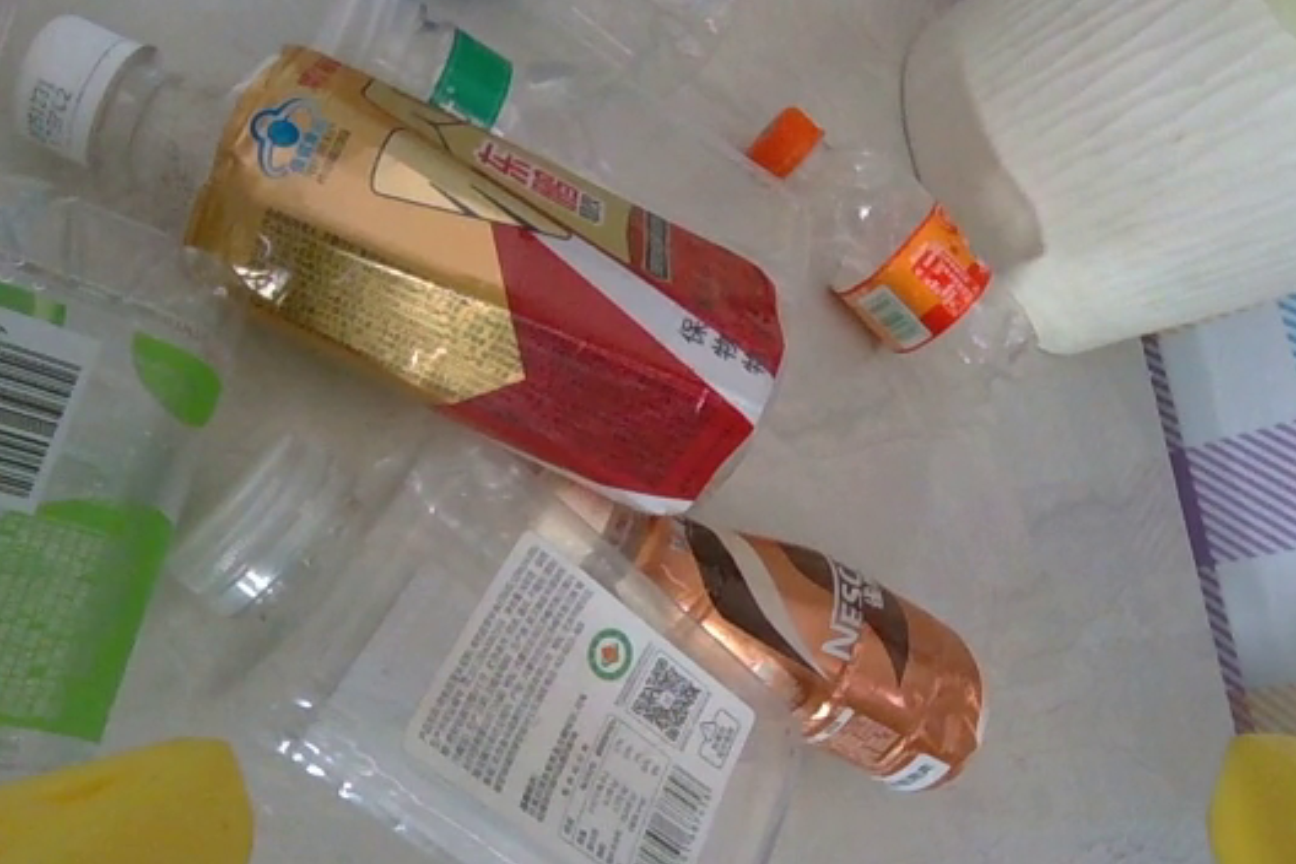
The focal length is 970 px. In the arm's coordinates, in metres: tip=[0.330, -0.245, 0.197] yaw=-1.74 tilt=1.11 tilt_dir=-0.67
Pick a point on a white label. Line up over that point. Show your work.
White label: at (575, 730)
Spot straight below the gripper: (159, 845)
Gap right in the picture ≈ 0.071 m
Gap up in the picture ≈ 0.026 m
Picture right, in the arm's axes = (cos(yaw), sin(yaw)) = (cos(-1.74), sin(-1.74)) = (-0.168, -0.986)
Picture up, in the arm's axes = (-sin(yaw), cos(yaw)) = (0.986, -0.168)
Move = gap right × picture right + gap up × picture up = 0.071 × (-0.168, -0.986) + 0.026 × (0.986, -0.168) = (0.014, -0.074) m
Goal = tip + move = (0.330, -0.245) + (0.014, -0.074) = (0.344, -0.319) m
Distance to move = √(0.014² + (-0.074)²) = 0.075 m
Lined up already (within 0.02 m)? 0.075 ≥ 0.02, so no
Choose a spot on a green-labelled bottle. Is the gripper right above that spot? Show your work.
Green-labelled bottle: at (47, 546)
Spot straight below the gripper: (159, 845)
Gap right in the picture ≈ -0.044 m
Gap up in the picture ≈ 0.043 m
Picture right, in the arm's axes = (cos(yaw), sin(yaw)) = (cos(-1.74), sin(-1.74)) = (-0.168, -0.986)
Picture up, in the arm's axes = (-sin(yaw), cos(yaw)) = (0.986, -0.168)
Move = gap right × picture right + gap up × picture up = -0.044 × (-0.168, -0.986) + 0.043 × (0.986, -0.168) = (0.050, 0.036) m
Goal = tip + move = (0.330, -0.245) + (0.050, 0.036) = (0.380, -0.209) m
Distance to move = √(0.050² + 0.036²) = 0.062 m
Lined up (within 0.02 m)? 0.062 ≥ 0.02, so no
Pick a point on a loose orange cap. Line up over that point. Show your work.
Loose orange cap: at (786, 138)
Spot straight below the gripper: (159, 845)
Gap right in the picture ≈ 0.166 m
Gap up in the picture ≈ 0.271 m
Picture right, in the arm's axes = (cos(yaw), sin(yaw)) = (cos(-1.74), sin(-1.74)) = (-0.168, -0.986)
Picture up, in the arm's axes = (-sin(yaw), cos(yaw)) = (0.986, -0.168)
Move = gap right × picture right + gap up × picture up = 0.166 × (-0.168, -0.986) + 0.271 × (0.986, -0.168) = (0.239, -0.209) m
Goal = tip + move = (0.330, -0.245) + (0.239, -0.209) = (0.569, -0.454) m
Distance to move = √(0.239² + (-0.209)²) = 0.317 m
Lined up already (within 0.02 m)? 0.317 ≥ 0.02, so no
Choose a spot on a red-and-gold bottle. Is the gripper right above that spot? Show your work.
Red-and-gold bottle: at (514, 276)
Spot straight below the gripper: (159, 845)
Gap right in the picture ≈ 0.025 m
Gap up in the picture ≈ 0.118 m
Picture right, in the arm's axes = (cos(yaw), sin(yaw)) = (cos(-1.74), sin(-1.74)) = (-0.168, -0.986)
Picture up, in the arm's axes = (-sin(yaw), cos(yaw)) = (0.986, -0.168)
Move = gap right × picture right + gap up × picture up = 0.025 × (-0.168, -0.986) + 0.118 × (0.986, -0.168) = (0.112, -0.044) m
Goal = tip + move = (0.330, -0.245) + (0.112, -0.044) = (0.442, -0.289) m
Distance to move = √(0.112² + (-0.044)²) = 0.120 m
Lined up (within 0.02 m)? 0.120 ≥ 0.02, so no
